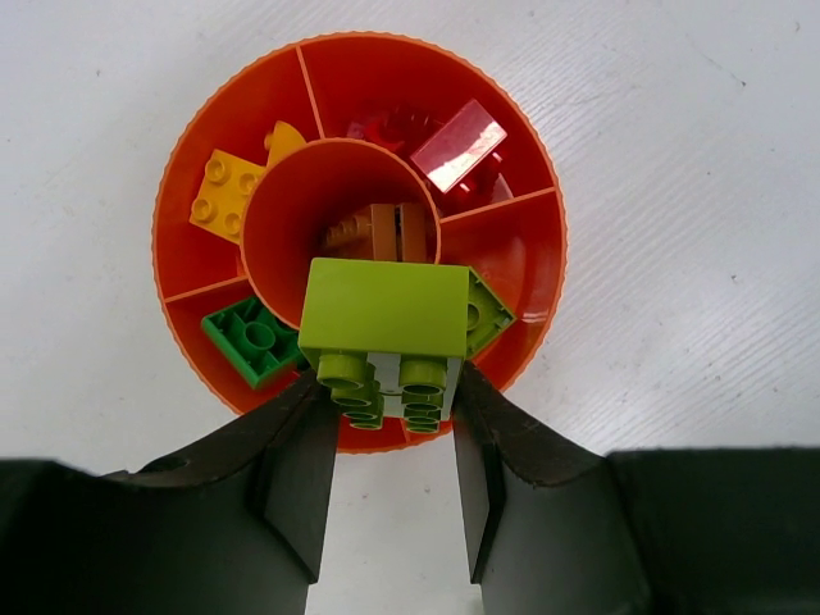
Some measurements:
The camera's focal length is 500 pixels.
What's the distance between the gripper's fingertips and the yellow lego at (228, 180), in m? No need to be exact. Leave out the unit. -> 0.10
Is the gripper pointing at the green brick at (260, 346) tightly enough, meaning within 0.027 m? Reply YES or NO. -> NO
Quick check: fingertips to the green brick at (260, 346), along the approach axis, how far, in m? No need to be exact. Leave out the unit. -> 0.03
